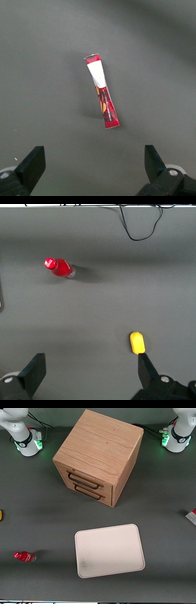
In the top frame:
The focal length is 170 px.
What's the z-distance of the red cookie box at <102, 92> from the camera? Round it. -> 48 cm.
